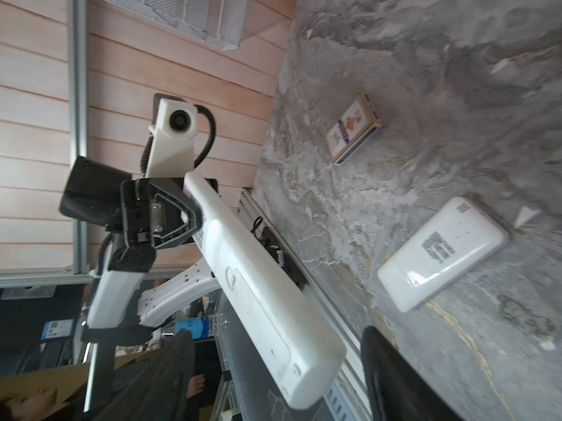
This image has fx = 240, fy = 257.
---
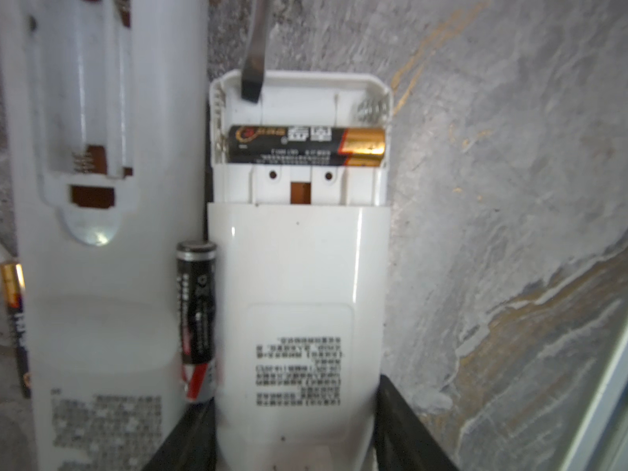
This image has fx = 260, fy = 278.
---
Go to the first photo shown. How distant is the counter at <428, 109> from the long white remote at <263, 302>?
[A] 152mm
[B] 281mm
B
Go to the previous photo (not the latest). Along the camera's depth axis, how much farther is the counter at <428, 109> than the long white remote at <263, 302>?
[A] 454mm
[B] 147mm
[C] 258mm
B
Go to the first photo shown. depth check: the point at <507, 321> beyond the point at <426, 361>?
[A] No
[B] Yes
A
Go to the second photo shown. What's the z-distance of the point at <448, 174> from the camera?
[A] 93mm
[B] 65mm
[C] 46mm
A
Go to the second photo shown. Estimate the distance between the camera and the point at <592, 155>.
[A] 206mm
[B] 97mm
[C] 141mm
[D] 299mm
B
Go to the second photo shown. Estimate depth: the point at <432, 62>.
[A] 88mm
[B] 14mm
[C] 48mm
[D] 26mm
A
